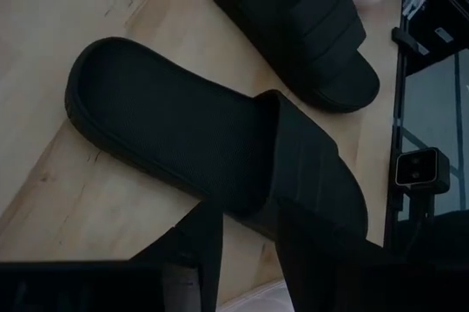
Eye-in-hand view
* **the textured footbed at (183, 128) above/below tool axis (wrist cam) (millimeters; count down as positive):** -5
* **lateral correction for the textured footbed at (183, 128) (millimeters; count right as positive):** -39
* **the textured footbed at (183, 128) forward distance from tips along the tool axis (millimeters):** 106
